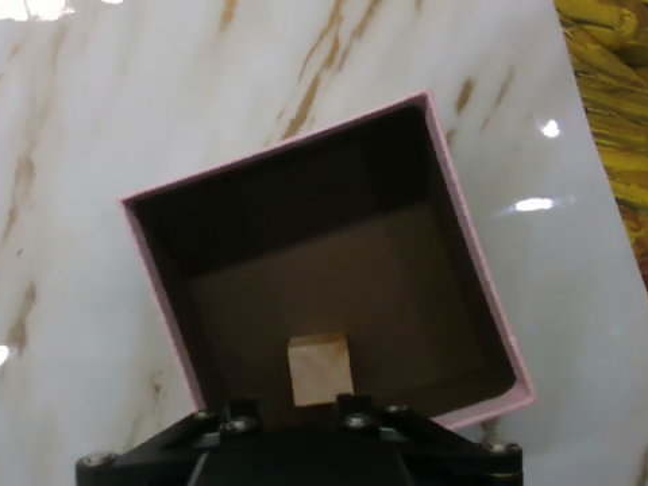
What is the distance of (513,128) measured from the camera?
33.7cm

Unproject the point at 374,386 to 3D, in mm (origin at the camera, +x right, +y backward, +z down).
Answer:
(28, -337, 79)

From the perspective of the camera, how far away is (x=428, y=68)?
335mm

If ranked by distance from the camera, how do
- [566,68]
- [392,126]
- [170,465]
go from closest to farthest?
1. [170,465]
2. [392,126]
3. [566,68]

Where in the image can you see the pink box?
(477,290)

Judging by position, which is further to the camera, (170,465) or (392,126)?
(392,126)

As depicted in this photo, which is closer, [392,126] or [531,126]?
[392,126]

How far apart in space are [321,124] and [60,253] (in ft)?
0.527

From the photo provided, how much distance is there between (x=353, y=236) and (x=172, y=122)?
11.8 cm

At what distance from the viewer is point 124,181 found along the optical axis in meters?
0.334

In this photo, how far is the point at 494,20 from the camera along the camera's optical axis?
33.4 cm

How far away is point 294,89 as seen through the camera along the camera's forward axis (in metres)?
0.334

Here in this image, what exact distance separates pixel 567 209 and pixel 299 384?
17.4cm

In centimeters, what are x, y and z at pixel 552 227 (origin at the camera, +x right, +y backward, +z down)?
(12.6, -33.9, -0.9)

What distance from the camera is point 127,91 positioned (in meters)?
0.332

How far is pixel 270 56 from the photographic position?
333 millimetres

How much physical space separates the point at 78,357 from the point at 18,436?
0.055 m

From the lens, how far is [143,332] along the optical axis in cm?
33.6
